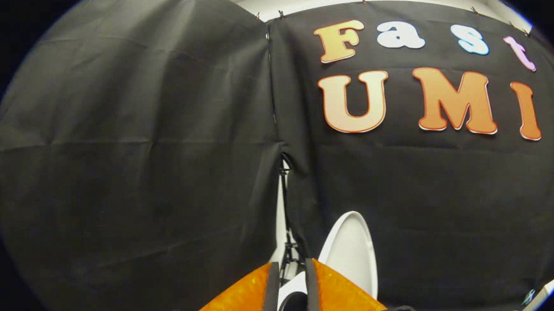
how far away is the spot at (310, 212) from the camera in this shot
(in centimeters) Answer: approximately 116.2 centimeters
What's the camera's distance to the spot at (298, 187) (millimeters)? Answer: approximately 1166 millimeters
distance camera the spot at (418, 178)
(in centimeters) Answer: approximately 74.8 centimeters
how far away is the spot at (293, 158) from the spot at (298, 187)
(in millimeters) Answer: approximately 195 millimeters
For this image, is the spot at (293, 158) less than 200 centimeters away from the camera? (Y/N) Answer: Y
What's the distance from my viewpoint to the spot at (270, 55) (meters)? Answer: approximately 1.180 meters
